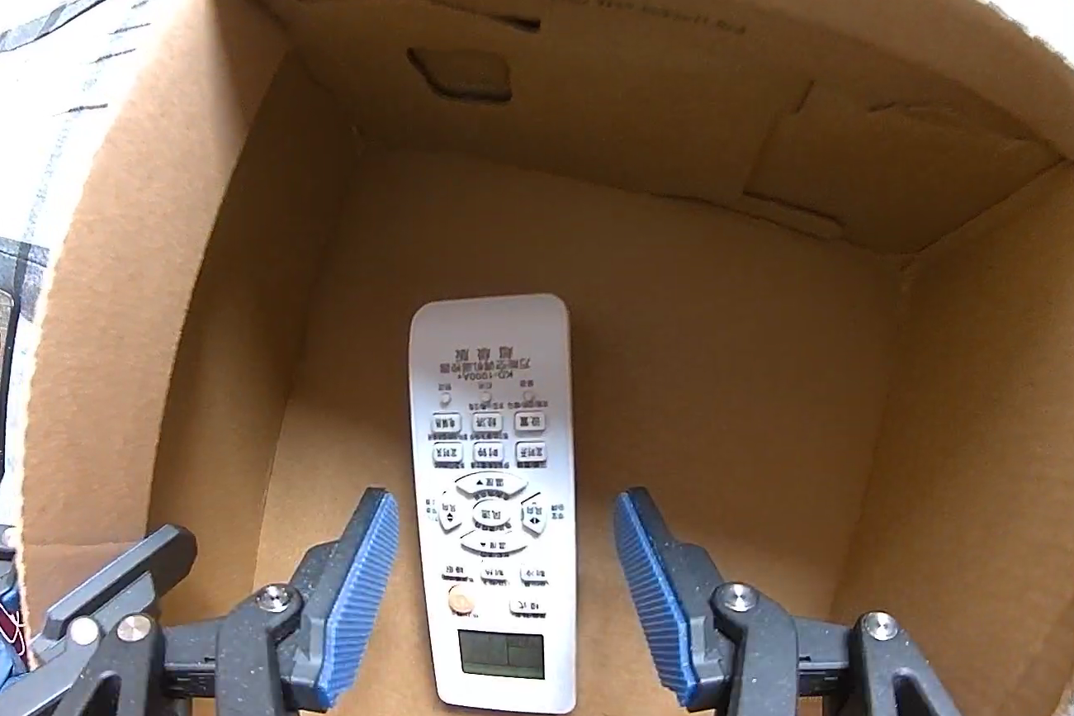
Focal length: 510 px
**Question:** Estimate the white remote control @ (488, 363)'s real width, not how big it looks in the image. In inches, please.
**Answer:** I'd say 1.8 in.

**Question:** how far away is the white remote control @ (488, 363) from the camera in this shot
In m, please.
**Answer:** It's roughly 0.142 m from the lens.

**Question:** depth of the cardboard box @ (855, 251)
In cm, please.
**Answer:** Its depth is about 14.0 cm.

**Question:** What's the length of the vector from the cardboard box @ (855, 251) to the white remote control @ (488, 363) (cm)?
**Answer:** Roughly 12.9 cm.

